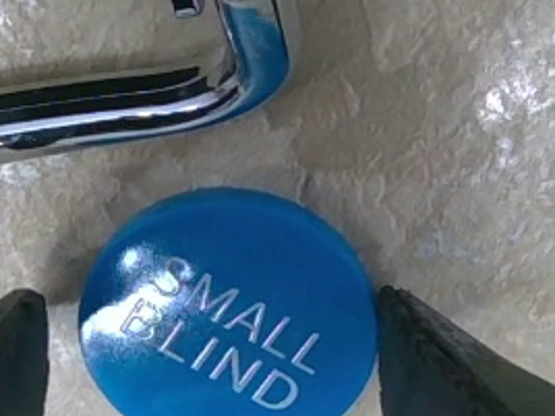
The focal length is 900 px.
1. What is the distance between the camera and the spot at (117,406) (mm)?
150 millimetres
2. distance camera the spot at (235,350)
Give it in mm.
147 millimetres
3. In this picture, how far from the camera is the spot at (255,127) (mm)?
140 millimetres
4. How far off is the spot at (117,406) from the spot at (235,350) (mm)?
22 millimetres
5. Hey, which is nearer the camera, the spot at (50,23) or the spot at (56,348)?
the spot at (50,23)
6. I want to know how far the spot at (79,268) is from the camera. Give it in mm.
152 millimetres
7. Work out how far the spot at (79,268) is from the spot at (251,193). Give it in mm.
33 millimetres
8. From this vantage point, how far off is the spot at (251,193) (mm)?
142 millimetres
